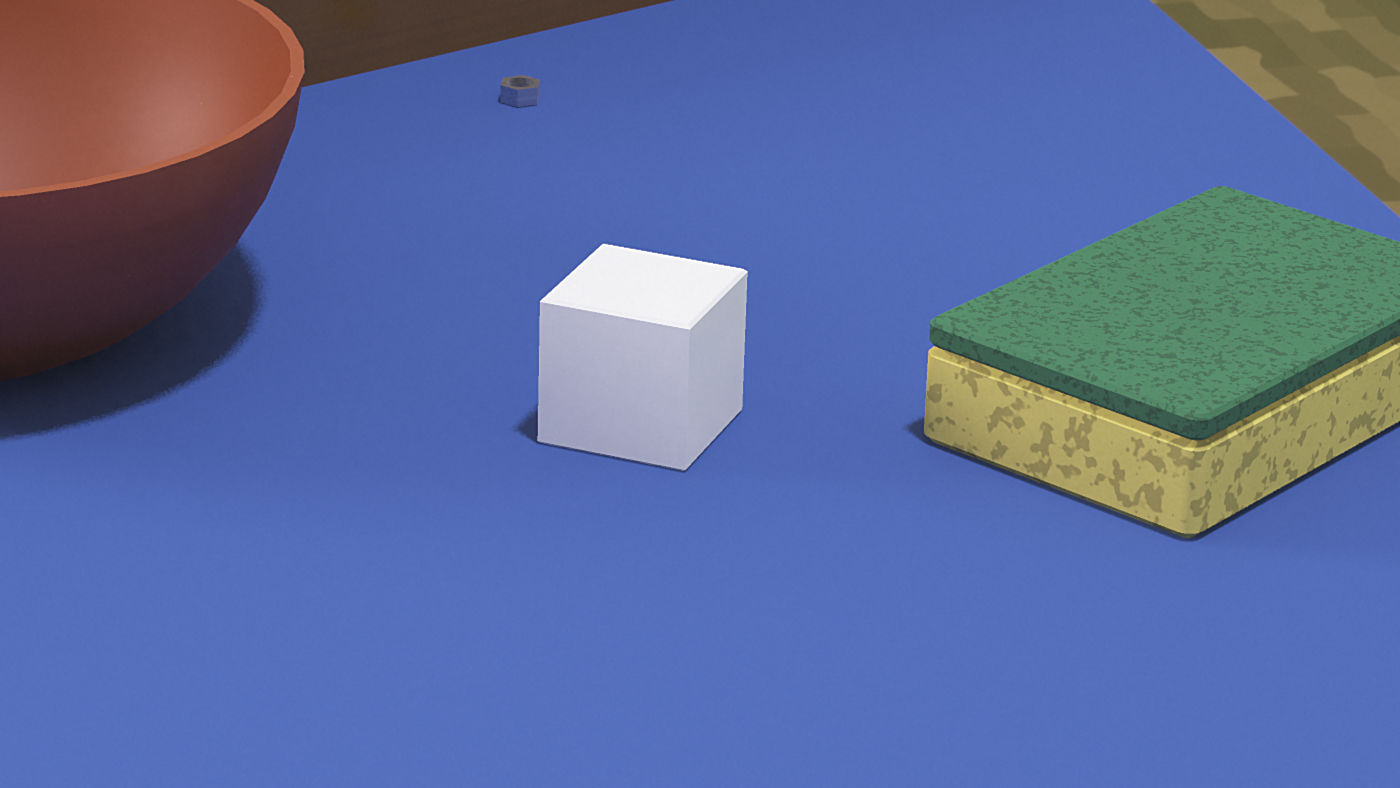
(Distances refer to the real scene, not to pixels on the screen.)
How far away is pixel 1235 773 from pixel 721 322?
0.173 metres

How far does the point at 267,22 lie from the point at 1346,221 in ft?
0.893

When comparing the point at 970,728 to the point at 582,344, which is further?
the point at 582,344

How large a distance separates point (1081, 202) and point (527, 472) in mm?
209

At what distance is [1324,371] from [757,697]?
0.533 feet

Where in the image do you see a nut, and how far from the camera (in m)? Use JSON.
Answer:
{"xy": [520, 91], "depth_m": 1.111}

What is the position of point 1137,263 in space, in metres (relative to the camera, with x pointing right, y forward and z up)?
(0.097, 0.956, 0.029)

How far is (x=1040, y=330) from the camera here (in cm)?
92.1

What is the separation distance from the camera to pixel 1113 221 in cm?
105.5

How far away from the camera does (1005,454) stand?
921 mm

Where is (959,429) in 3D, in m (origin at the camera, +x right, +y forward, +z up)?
(0.056, 0.928, -0.008)

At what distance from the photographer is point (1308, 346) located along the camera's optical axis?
91.8 cm

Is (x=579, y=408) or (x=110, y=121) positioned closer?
(x=579, y=408)

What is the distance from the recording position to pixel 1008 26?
46.52 inches

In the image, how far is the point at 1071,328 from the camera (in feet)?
3.027

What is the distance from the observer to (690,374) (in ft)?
2.986

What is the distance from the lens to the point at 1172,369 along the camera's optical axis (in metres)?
0.905

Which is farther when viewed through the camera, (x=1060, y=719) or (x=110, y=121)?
(x=110, y=121)
